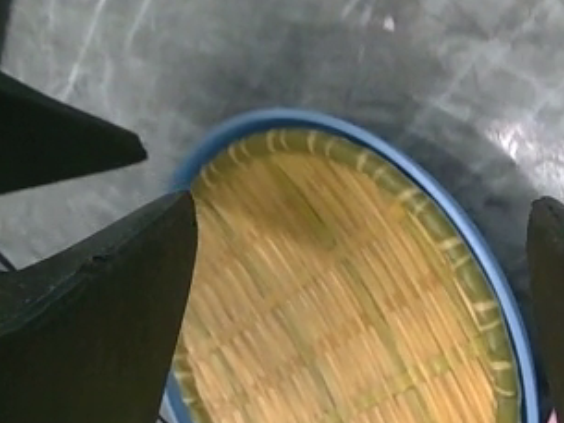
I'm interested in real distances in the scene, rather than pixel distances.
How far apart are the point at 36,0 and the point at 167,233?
34.7 centimetres

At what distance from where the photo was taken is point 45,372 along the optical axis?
0.093 m

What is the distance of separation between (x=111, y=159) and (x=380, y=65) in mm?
117

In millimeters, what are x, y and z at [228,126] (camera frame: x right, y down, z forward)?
(-21, -35, 300)

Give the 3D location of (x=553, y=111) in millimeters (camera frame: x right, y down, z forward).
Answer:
(91, -33, 232)

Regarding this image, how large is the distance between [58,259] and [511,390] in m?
0.172

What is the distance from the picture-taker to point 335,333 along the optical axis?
30.5cm

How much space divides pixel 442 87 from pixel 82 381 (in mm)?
191

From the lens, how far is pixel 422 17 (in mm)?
259

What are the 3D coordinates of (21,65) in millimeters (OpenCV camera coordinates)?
(-157, -90, 458)

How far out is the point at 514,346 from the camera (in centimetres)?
23.4

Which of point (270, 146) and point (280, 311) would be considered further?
point (280, 311)

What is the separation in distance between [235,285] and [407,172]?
11.6cm

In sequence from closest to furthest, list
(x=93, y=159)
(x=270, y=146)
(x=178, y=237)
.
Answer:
(x=178, y=237), (x=270, y=146), (x=93, y=159)

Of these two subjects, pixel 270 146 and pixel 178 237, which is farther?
pixel 270 146

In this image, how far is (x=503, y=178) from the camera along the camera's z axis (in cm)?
25.1

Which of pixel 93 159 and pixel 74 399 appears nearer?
pixel 74 399

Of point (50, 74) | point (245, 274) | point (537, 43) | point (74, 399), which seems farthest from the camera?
point (50, 74)

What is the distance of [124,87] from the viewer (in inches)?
15.41

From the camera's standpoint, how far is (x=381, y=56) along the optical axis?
0.275 metres

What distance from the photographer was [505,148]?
248 millimetres

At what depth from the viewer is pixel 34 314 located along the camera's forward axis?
0.092 metres
